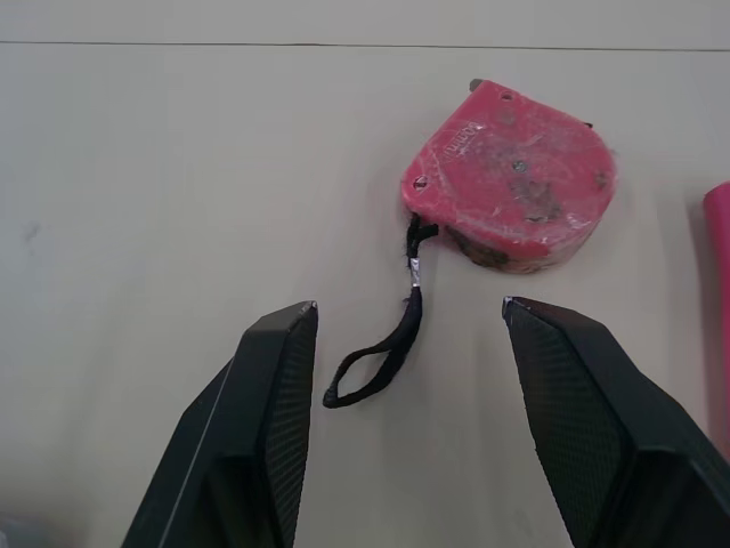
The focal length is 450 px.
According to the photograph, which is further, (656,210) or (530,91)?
(530,91)

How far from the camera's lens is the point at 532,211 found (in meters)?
0.131

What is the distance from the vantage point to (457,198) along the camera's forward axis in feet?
0.446

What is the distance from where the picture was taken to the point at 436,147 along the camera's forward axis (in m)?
0.145

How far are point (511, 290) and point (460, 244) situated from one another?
21 mm

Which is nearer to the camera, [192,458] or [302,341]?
[192,458]

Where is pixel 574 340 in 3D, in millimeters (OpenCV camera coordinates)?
(34, 11, 72)

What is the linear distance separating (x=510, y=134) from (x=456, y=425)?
0.092 m

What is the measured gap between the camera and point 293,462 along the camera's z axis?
7.3cm

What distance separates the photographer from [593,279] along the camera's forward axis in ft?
0.443

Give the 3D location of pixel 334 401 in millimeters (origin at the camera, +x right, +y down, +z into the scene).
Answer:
(-8, 34, 119)

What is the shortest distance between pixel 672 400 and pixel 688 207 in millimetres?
107

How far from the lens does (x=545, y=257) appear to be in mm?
129

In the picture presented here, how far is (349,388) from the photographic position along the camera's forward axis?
122 mm

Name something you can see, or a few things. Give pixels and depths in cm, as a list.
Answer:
- tape measure [508,188]: 13.6 cm

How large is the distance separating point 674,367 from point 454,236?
0.068 metres

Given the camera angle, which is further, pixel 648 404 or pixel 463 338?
pixel 463 338

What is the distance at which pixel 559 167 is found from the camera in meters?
0.137
